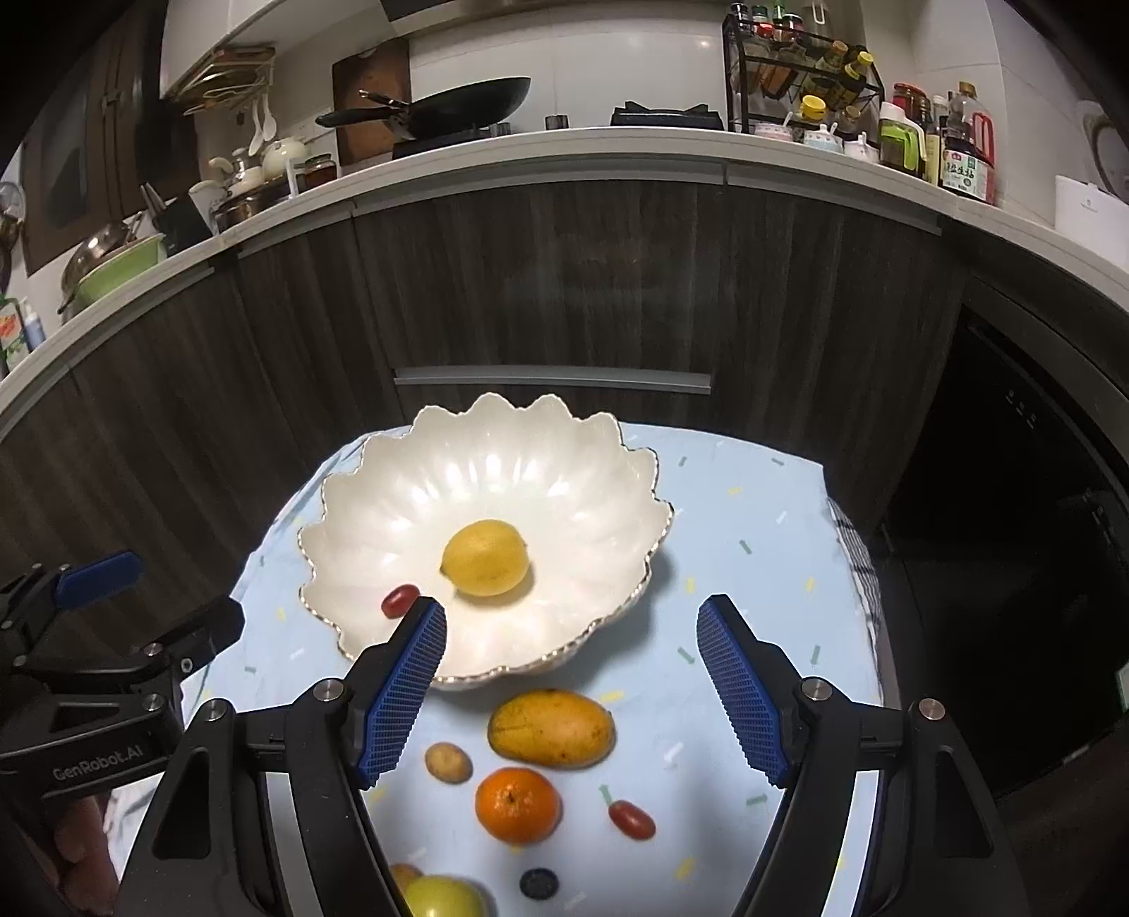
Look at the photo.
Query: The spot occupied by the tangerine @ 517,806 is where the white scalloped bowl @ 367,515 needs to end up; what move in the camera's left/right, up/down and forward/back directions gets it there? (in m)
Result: Right by 0.153 metres / down by 0.141 metres / back by 0.176 metres
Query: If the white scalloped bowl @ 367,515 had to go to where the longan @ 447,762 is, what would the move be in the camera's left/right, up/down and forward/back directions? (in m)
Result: Right by 0.108 metres / down by 0.137 metres / back by 0.145 metres
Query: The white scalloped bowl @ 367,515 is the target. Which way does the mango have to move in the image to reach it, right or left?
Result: Left
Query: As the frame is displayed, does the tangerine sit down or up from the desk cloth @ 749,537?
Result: Down
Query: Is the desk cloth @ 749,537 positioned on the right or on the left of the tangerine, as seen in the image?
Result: Right
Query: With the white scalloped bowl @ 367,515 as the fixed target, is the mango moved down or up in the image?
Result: Up
